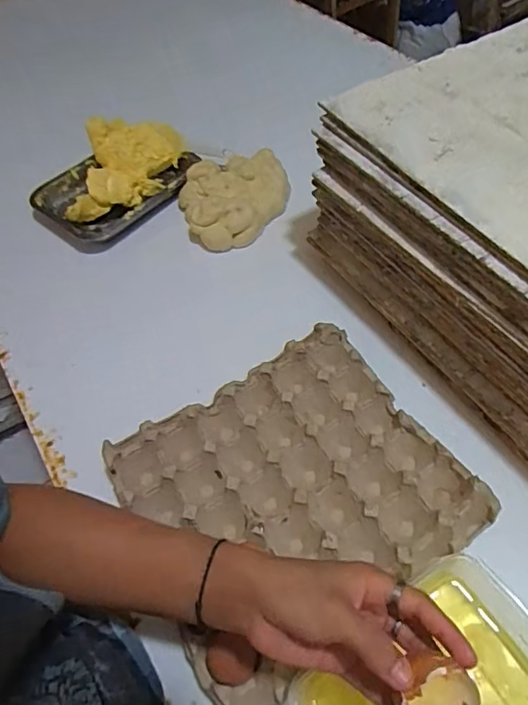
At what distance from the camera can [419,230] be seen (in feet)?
1.658

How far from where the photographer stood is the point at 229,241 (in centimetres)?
78.9

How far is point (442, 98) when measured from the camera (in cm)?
55.7

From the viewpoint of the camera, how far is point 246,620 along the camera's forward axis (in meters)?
0.343

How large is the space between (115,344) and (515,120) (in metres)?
1.660

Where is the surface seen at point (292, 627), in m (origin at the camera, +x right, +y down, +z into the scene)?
(0.018, 0.165, 0.321)

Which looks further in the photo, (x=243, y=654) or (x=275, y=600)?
(x=243, y=654)

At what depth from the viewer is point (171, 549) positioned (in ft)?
1.227

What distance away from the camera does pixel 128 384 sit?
6.420 feet

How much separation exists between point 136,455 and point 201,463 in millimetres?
73

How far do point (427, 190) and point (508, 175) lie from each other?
0.084 metres

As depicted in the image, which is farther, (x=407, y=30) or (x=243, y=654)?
(x=407, y=30)

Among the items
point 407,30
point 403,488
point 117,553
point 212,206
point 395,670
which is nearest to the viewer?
point 395,670

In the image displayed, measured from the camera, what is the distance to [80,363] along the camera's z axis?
1.964 metres

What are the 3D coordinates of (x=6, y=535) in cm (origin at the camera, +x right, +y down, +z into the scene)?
(-18.4, 13.0, 38.9)

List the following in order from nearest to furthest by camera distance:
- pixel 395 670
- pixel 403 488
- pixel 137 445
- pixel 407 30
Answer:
pixel 395 670 < pixel 403 488 < pixel 137 445 < pixel 407 30

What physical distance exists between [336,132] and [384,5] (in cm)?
188.8

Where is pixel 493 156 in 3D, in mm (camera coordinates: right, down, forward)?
(239, -204, 497)

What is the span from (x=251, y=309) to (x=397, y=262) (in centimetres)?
123.8

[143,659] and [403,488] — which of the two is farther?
[403,488]

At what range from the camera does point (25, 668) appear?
1.082 feet

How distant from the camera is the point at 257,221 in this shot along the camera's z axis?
77.3 centimetres

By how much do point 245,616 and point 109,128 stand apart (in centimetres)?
81.4
